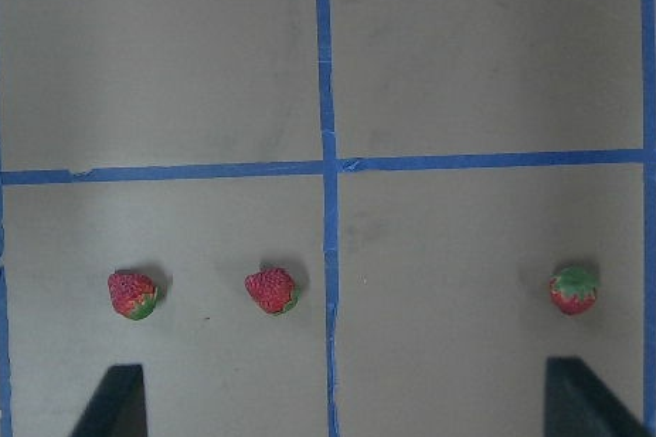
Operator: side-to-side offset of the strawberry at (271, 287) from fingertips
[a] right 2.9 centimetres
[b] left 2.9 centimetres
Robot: b
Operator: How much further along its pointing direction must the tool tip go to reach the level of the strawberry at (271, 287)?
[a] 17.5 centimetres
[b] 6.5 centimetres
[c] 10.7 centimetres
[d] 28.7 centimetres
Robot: d
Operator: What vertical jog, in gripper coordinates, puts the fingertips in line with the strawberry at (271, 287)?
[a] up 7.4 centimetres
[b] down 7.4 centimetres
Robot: b
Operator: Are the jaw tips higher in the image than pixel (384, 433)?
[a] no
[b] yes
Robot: b
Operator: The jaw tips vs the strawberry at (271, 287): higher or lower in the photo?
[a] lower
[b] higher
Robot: a
